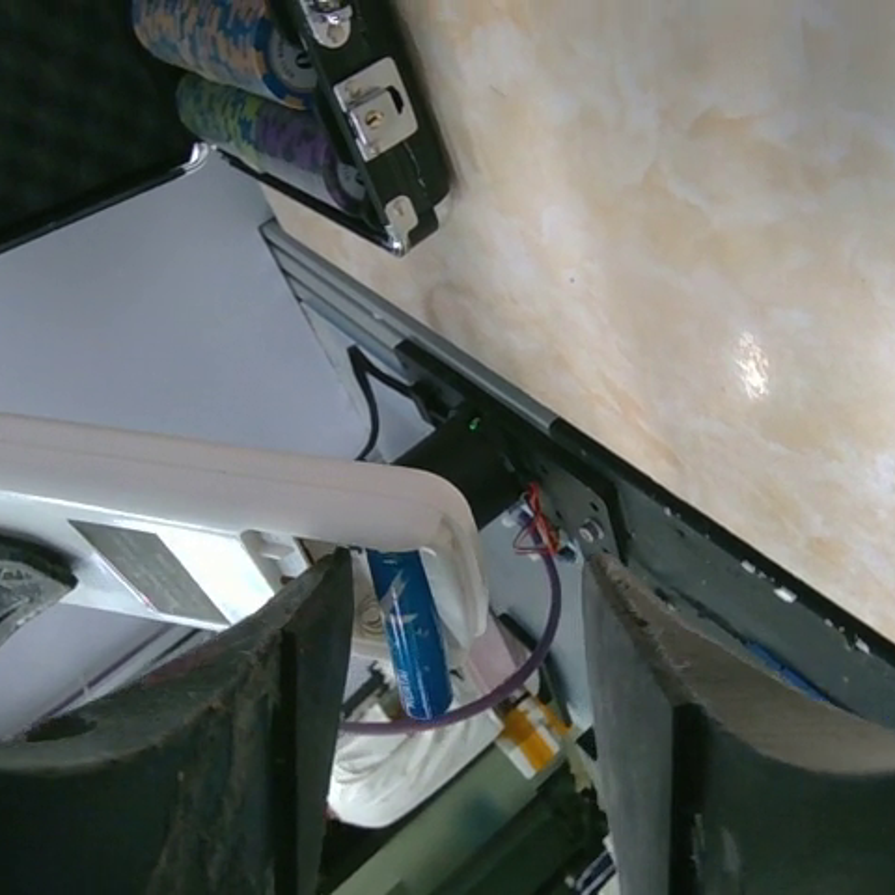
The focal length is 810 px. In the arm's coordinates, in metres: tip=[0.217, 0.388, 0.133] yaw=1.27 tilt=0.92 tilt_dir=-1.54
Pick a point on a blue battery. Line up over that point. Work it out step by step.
Blue battery: at (418, 647)
Going straight down, the gripper lands at: (465, 564)
Gap right in the picture ≈ 0.007 m, after correcting for the viewing angle (in raw pixels, the point is left of the landing spot)
Gap up in the picture ≈ -0.002 m
Picture right, in the arm's axes = (cos(yaw), sin(yaw)) = (cos(1.27), sin(1.27)) = (0.296, 0.955)
Picture up, in the arm's axes = (-sin(yaw), cos(yaw)) = (-0.955, 0.296)
Move = gap right × picture right + gap up × picture up = 0.007 × (0.296, 0.955) + (-0.002) × (-0.955, 0.296) = (0.004, 0.006) m
Goal = tip + move = (0.217, 0.388) + (0.004, 0.006) = (0.221, 0.394) m
Distance to move = √(0.004² + 0.006²) = 0.007 m
Lined up before the move (within 0.02 m)? 0.007 < 0.02, so yes
